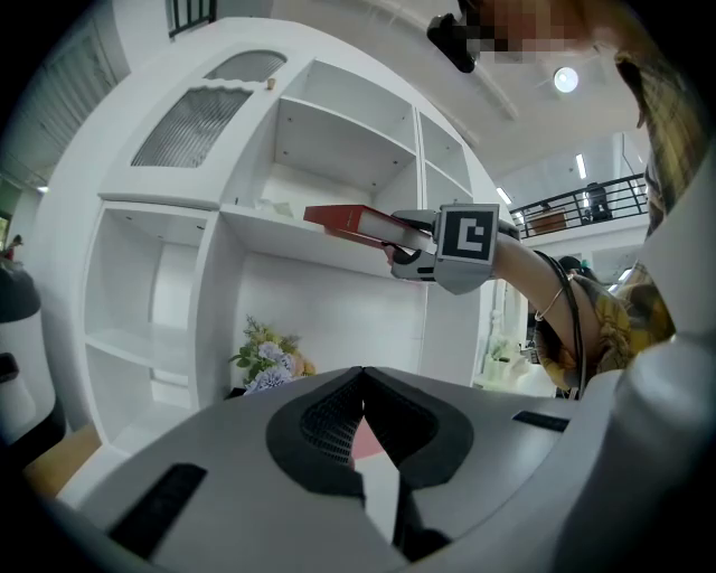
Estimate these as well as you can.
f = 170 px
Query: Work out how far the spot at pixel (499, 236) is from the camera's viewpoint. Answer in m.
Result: ~0.144 m
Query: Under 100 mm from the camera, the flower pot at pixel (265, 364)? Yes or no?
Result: no
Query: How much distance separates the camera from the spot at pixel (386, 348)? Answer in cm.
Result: ~58.9 cm
